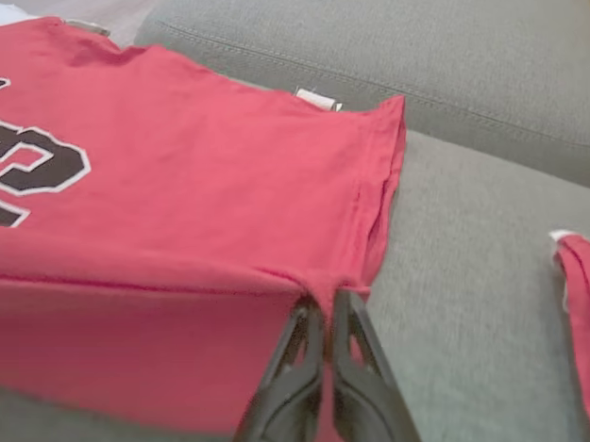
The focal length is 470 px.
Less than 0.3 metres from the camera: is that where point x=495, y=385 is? Yep.
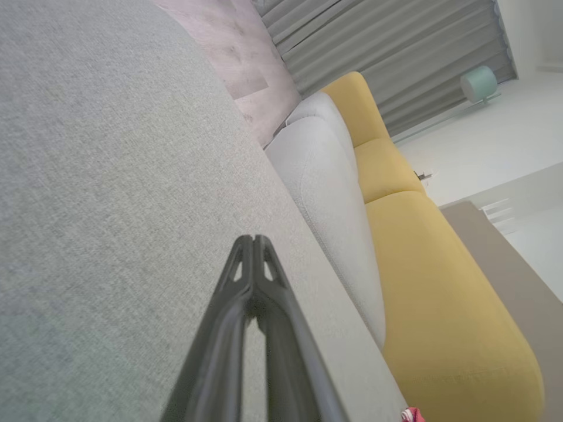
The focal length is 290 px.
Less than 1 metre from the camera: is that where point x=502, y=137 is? Nope.
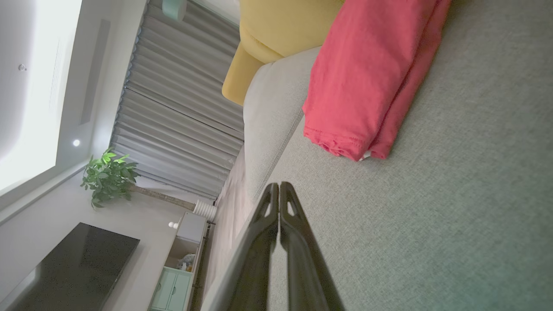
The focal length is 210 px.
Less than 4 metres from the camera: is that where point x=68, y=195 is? Yep.
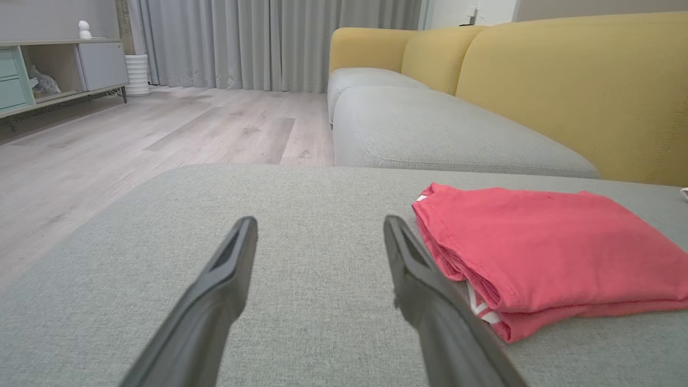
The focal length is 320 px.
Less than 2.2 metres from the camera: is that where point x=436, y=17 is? Nope.
